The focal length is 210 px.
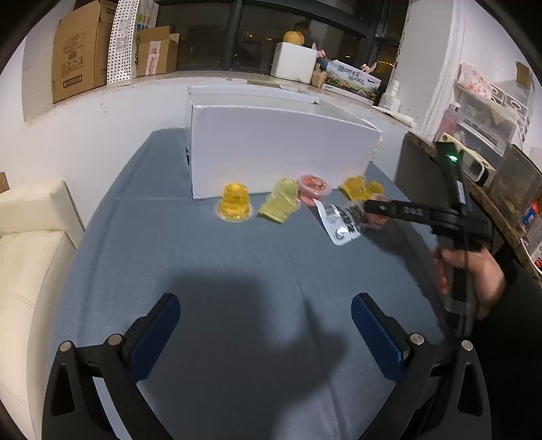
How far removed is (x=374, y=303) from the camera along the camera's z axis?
0.091 meters

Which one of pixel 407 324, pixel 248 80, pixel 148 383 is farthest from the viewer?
pixel 248 80

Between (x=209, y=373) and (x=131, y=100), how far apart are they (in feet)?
1.912

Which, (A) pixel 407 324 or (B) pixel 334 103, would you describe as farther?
(B) pixel 334 103

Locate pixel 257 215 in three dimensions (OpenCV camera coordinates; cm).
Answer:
(-1.2, -2.2, 24.9)

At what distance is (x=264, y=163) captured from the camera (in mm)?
248

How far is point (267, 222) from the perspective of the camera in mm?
244

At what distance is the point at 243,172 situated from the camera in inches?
9.72

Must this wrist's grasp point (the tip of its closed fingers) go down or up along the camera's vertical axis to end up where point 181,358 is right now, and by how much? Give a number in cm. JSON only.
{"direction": "down", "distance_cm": 5.8}

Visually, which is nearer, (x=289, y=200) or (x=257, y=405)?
(x=257, y=405)

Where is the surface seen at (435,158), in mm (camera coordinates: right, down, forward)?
(559, -251, 492)

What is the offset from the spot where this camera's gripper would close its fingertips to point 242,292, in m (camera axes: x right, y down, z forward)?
(-0.022, 0.016, 0.046)

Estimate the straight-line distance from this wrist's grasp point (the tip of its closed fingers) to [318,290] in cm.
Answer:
8.0

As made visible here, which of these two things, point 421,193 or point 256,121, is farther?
point 421,193

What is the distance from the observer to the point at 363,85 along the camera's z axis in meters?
0.697

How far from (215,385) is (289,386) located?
5.5 centimetres

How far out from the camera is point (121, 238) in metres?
0.186

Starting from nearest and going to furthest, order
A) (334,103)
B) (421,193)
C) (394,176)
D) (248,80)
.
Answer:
(248,80) < (334,103) < (394,176) < (421,193)

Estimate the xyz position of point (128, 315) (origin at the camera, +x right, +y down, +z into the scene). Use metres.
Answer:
(-0.117, 0.068, 0.137)

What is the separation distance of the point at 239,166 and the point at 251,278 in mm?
133

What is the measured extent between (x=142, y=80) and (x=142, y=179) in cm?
39.1

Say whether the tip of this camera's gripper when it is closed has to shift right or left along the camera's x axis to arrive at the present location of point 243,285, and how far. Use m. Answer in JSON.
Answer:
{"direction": "left", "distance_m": 0.021}

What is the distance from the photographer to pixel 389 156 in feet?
2.181

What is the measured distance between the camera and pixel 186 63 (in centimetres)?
68.5

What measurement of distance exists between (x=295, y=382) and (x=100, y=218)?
275 millimetres

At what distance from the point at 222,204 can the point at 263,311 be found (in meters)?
0.129

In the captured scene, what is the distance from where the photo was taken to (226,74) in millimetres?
546
